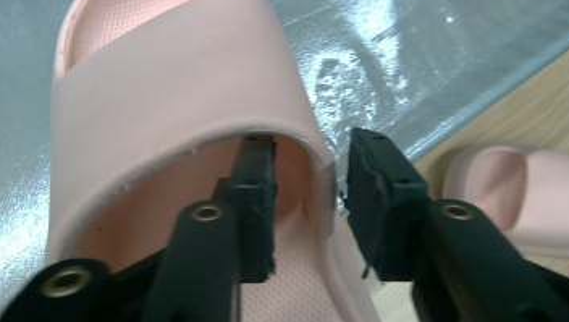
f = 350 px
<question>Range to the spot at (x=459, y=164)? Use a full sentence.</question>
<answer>The spot at (x=459, y=164) sits 33.3 centimeters from the camera.</answer>
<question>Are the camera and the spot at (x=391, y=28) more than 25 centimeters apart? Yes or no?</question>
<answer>Yes</answer>
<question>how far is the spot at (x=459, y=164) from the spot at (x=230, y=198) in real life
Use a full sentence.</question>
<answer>As the crow flies, the spot at (x=230, y=198) to the spot at (x=459, y=164) is 30.8 centimeters.</answer>
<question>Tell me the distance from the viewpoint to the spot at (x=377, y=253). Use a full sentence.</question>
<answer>From the look of it, the spot at (x=377, y=253) is 8.9 centimeters from the camera.</answer>
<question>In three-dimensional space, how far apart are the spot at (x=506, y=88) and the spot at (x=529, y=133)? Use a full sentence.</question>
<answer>The direct distance between the spot at (x=506, y=88) and the spot at (x=529, y=133) works out to 25.3 centimeters.</answer>
